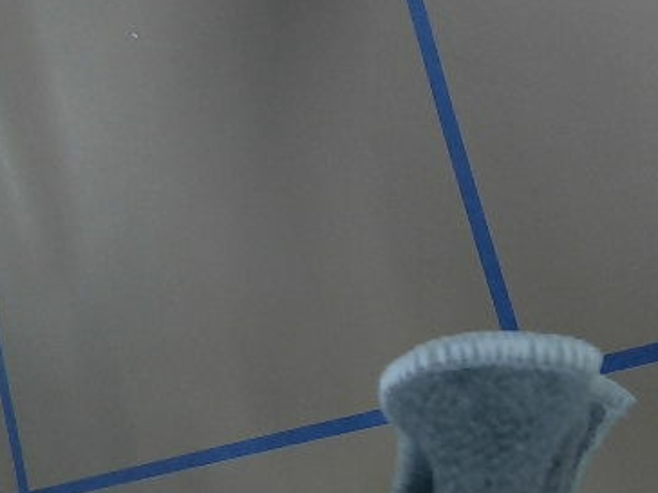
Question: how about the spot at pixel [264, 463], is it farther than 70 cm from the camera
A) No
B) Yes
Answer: A

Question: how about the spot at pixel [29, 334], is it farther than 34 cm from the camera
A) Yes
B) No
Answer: A

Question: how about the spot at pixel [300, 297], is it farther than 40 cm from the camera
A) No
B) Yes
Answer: B

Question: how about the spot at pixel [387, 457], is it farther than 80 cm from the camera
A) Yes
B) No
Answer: B

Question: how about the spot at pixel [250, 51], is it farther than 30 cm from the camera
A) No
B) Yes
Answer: B

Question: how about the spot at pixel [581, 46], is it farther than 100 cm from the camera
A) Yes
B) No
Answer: B

